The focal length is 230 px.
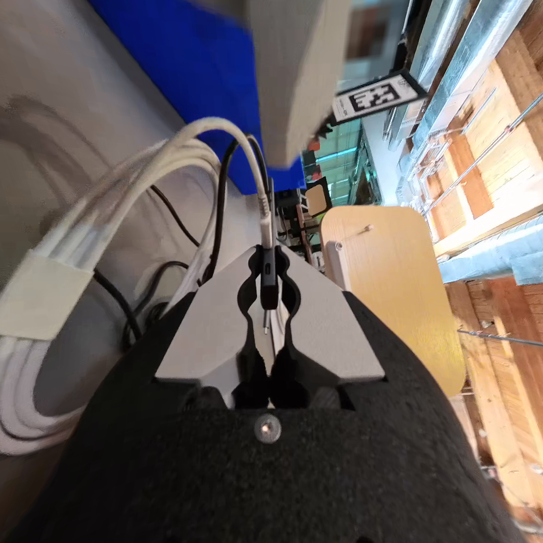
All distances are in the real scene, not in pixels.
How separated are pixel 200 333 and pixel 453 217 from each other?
575.9 cm

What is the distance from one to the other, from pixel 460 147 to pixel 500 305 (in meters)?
2.583

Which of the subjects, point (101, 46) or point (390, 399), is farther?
point (101, 46)

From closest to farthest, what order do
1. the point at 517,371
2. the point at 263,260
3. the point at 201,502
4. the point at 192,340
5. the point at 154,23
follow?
the point at 201,502
the point at 192,340
the point at 263,260
the point at 154,23
the point at 517,371

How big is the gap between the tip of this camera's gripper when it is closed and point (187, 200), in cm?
9.9

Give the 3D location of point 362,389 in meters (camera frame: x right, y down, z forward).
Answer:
(0.024, 0.032, 0.061)

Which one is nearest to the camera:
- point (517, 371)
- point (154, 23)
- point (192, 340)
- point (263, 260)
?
point (192, 340)

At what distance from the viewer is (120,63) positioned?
5.93 inches

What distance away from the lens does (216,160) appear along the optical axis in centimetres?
10.5

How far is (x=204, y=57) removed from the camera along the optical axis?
166 mm

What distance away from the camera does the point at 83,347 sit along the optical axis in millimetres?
94

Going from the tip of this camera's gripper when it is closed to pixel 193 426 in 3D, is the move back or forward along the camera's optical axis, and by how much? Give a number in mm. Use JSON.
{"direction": "back", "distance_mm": 102}

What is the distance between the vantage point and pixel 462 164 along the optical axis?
12.185ft

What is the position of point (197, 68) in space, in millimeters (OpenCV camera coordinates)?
(-57, -155, 174)

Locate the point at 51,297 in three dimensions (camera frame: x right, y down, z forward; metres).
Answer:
(-0.056, 0.007, 0.058)

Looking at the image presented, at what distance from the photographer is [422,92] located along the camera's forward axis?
0.748 metres

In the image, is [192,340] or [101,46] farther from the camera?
[101,46]

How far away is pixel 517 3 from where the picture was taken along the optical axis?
206.0cm

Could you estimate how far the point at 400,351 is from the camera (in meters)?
0.071

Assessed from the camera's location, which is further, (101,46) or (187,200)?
(187,200)

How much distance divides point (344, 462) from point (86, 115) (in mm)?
177

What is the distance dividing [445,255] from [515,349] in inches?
65.48

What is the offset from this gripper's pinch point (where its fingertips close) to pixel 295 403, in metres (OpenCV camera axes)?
(0.017, 0.105, 0.004)

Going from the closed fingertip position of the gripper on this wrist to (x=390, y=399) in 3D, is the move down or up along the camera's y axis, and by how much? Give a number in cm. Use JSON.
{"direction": "down", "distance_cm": 4.8}

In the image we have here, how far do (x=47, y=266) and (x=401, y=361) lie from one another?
0.327ft

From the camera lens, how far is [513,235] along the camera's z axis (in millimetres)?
2199

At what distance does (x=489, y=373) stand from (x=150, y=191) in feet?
19.785
